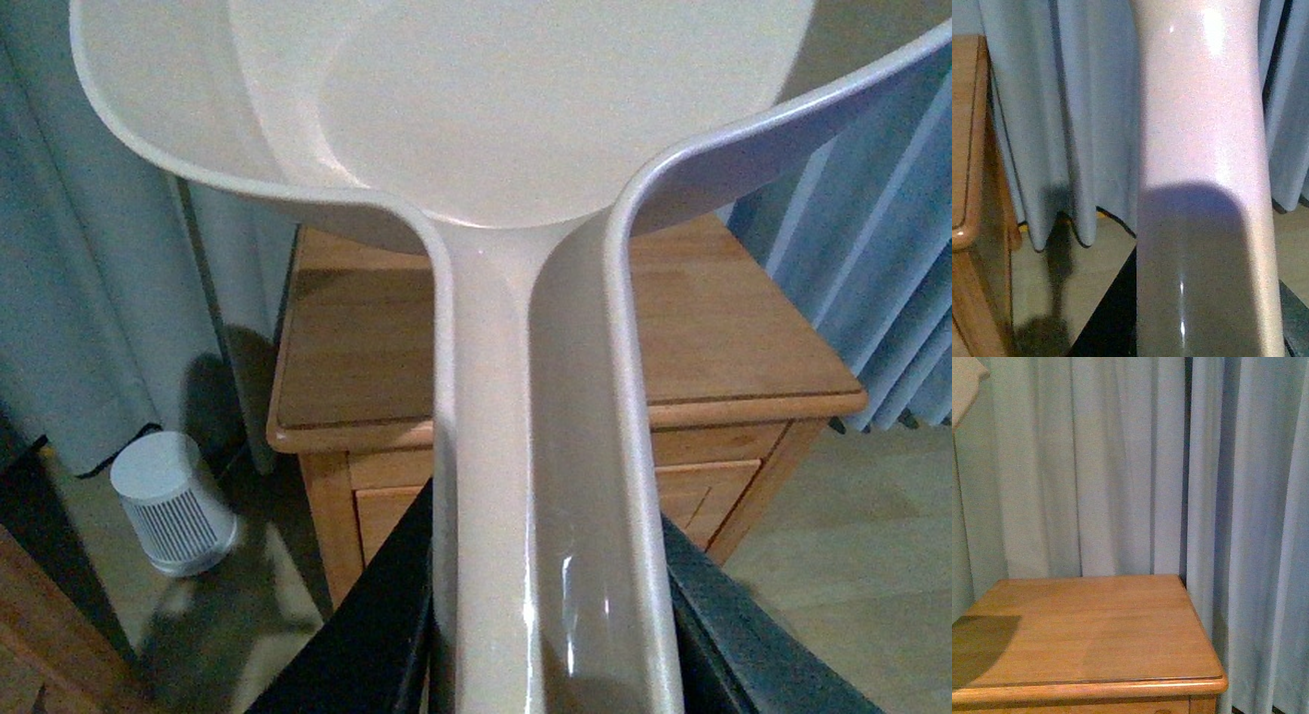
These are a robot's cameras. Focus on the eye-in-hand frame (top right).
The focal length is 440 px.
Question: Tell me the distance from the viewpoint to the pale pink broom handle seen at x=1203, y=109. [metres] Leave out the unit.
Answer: 0.077

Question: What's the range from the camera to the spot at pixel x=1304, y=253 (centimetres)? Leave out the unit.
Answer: 98.1

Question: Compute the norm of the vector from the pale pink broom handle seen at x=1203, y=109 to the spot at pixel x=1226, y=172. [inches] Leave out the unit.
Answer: 0.5

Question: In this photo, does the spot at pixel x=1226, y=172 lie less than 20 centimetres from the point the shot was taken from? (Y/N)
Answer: Y.

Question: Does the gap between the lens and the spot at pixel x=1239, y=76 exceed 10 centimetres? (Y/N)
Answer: N.

